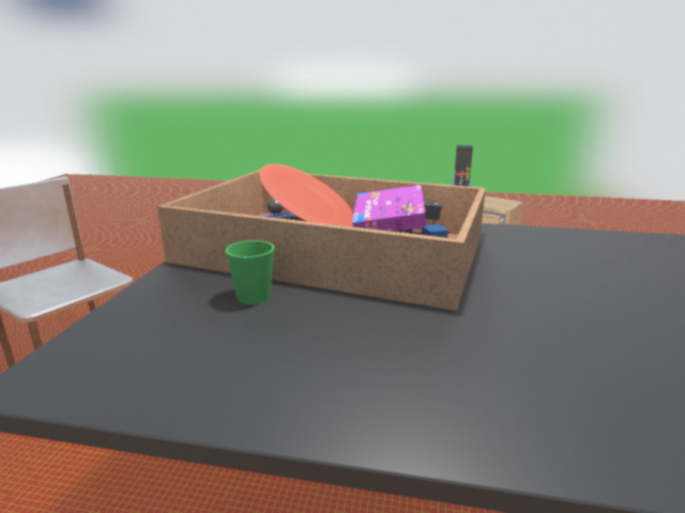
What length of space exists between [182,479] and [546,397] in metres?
1.408

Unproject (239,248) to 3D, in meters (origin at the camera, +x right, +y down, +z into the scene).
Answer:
(-0.181, -0.014, 0.820)

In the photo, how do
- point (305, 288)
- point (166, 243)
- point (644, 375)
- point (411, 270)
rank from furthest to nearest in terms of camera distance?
point (166, 243)
point (305, 288)
point (411, 270)
point (644, 375)

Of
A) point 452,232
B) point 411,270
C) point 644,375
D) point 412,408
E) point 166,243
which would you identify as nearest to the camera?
point 412,408

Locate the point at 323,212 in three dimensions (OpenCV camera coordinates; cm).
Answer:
(-4.1, -9.6, 101.5)

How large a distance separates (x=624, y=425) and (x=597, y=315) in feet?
0.900

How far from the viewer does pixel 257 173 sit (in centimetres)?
125.3

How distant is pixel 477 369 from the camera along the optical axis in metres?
0.626

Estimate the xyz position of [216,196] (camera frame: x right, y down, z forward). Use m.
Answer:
(-0.295, -0.142, 1.096)

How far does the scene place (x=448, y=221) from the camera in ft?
3.709

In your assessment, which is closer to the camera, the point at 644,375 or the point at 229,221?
the point at 644,375

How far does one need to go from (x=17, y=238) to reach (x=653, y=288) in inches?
87.74

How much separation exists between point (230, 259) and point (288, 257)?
0.127 metres

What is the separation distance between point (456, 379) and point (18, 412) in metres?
0.529

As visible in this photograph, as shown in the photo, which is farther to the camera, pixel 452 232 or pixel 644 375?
pixel 452 232

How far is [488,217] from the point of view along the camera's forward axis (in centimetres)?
181.6

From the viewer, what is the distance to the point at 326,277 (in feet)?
2.788

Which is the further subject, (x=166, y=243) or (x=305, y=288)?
(x=166, y=243)

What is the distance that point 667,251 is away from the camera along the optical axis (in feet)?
3.402

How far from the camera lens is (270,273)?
2.615ft

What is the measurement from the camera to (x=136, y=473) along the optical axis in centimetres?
160.3

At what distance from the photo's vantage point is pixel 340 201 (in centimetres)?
109.0

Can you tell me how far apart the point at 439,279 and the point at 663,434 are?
359mm
